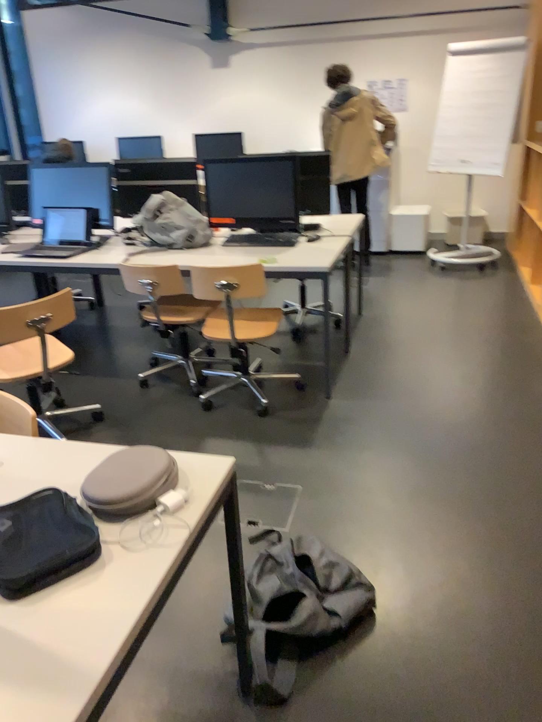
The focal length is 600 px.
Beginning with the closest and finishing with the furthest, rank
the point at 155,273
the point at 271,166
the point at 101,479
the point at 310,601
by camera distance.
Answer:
the point at 101,479 → the point at 310,601 → the point at 155,273 → the point at 271,166

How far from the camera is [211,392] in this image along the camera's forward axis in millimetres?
3330

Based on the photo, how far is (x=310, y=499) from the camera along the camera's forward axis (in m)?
2.40

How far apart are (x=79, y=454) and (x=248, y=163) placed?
2.43 metres

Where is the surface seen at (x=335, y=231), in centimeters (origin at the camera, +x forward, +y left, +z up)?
(361, -40, 73)

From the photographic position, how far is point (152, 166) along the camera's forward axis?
13.0 ft

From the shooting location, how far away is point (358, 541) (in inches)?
85.0

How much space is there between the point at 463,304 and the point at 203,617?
129 inches

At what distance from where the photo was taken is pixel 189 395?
3354 mm

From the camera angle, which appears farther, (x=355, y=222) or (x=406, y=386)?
(x=355, y=222)

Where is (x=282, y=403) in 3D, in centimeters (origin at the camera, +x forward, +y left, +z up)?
(317, -7, -27)

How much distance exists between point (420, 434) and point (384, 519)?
0.65 meters

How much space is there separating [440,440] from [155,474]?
1828 mm

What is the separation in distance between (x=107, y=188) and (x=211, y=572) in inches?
110

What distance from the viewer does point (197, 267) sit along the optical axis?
299 centimetres

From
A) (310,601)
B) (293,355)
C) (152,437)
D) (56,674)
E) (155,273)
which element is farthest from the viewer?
(293,355)

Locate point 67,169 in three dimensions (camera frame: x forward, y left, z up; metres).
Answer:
(3.72, 1.25, 1.14)

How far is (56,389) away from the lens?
341cm

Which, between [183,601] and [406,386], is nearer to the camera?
[183,601]

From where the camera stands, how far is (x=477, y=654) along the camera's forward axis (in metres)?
1.69

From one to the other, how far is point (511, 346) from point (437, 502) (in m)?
1.71

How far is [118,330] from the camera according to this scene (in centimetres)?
435

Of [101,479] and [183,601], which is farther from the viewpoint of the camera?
[183,601]
